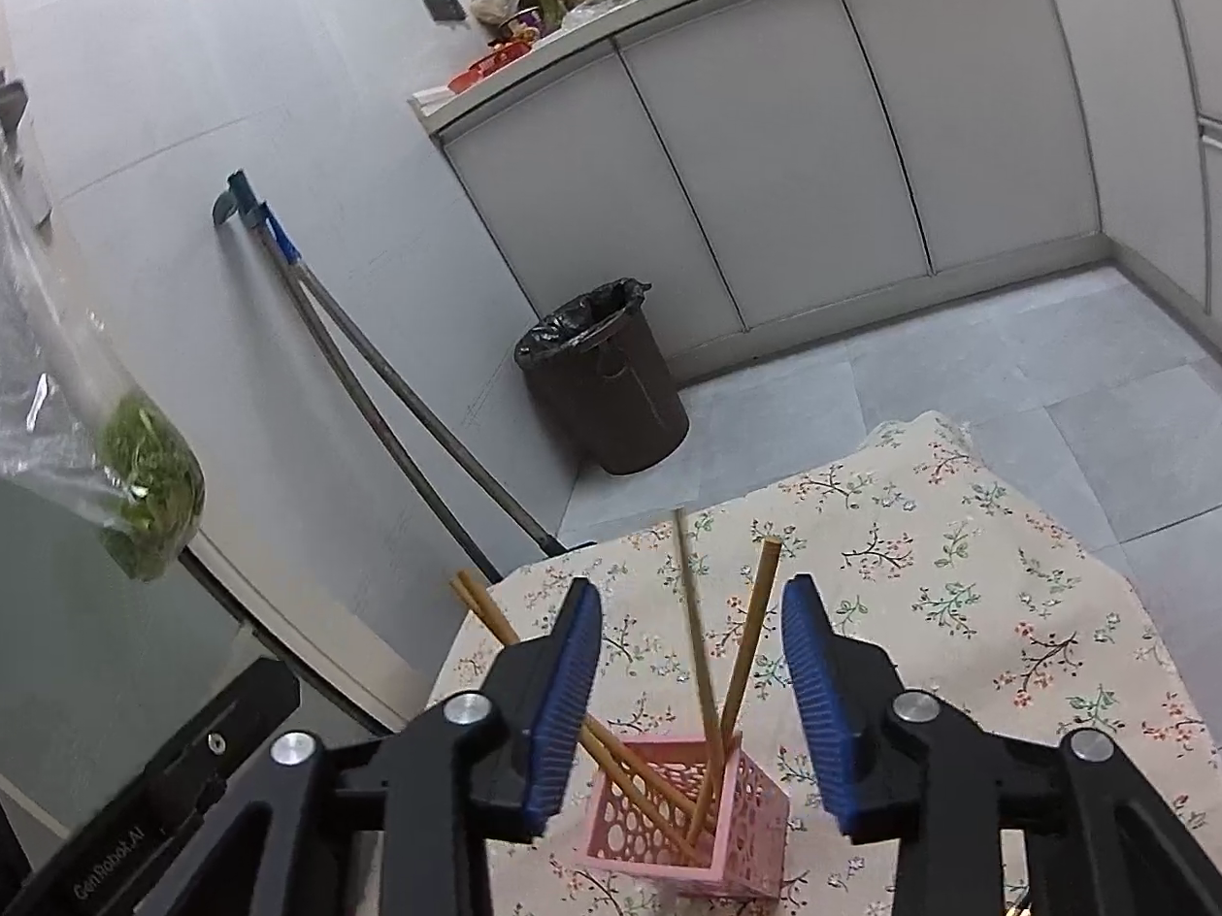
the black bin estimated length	36.8 centimeters.
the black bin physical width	23.4 centimeters.
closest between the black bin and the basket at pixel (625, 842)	The basket.
